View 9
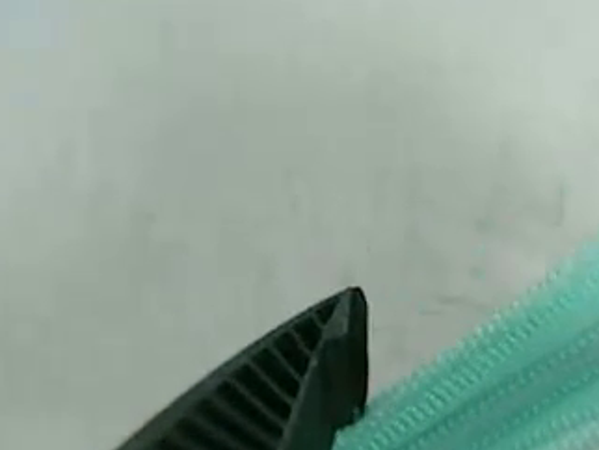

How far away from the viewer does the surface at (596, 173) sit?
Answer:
316 mm
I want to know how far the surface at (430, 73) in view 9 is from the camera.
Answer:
344 mm
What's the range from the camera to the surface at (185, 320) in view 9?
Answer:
358 mm
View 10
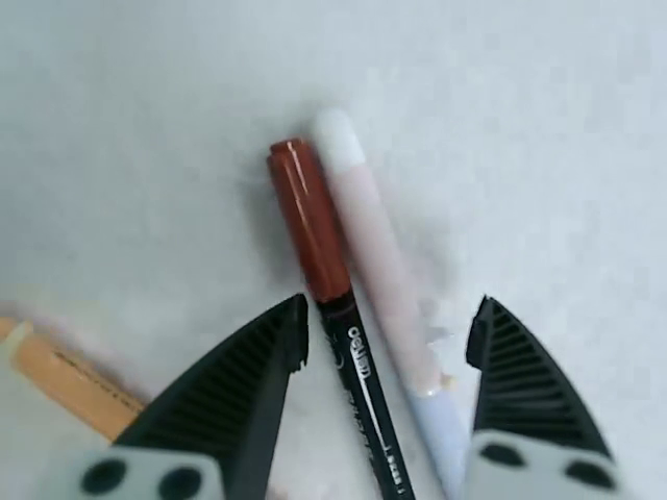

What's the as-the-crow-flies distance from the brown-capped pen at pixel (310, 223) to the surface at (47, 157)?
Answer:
74 mm
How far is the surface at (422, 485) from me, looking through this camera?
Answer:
159 mm
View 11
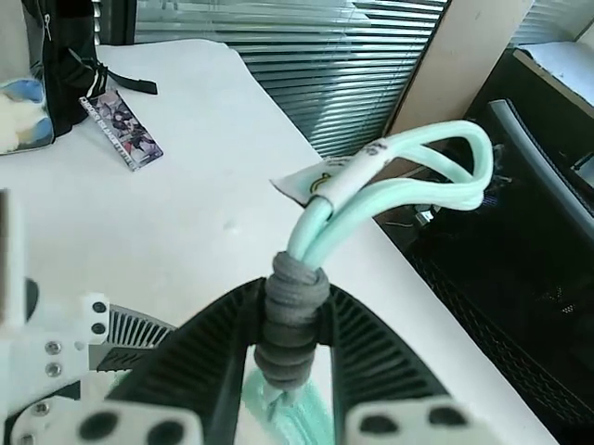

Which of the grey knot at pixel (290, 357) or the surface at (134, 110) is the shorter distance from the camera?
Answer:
The grey knot at pixel (290, 357)
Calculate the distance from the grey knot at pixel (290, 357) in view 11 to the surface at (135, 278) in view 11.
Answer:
334 mm
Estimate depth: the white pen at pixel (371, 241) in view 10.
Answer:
141 mm
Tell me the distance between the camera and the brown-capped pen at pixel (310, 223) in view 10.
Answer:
135 mm
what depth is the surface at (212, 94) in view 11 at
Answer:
635 mm
